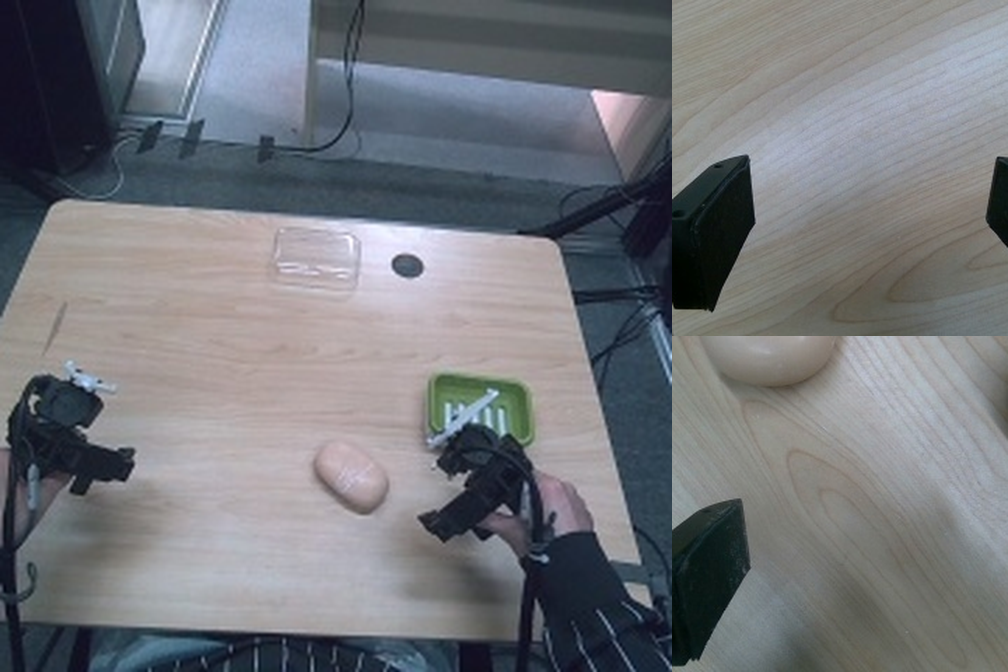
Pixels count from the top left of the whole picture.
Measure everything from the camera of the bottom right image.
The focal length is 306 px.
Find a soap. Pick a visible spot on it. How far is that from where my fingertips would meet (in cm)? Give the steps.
Where the fingertips would meet: pixel (888, 521), depth ≈ 11.2 cm
Soap: pixel (768, 356), depth ≈ 11.1 cm
Forward = object depth − fingertip depth = 11.1 − 11.2 = -0.1 cm
Right of the fingertips ≈ -4.4 cm
Down from the fingertips ≈ -6.1 cm
Total distance = √(forward² + right² + down²) = √((-0.1)² + (-4.4)² + (-6.1)²) = 7.5 cm
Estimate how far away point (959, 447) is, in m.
0.132
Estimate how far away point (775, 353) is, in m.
0.111
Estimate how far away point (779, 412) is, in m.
0.132
